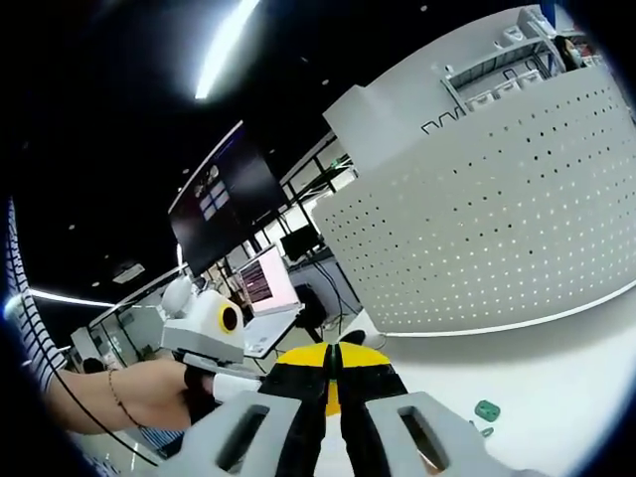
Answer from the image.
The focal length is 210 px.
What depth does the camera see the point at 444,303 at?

Looks like 1.2 ft.

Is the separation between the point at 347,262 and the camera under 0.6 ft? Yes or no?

No

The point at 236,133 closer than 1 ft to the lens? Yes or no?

No

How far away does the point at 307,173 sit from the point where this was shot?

14.6 ft or so.

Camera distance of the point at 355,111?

Around 8.3 ft.

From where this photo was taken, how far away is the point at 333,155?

Its depth is about 12.6 ft.

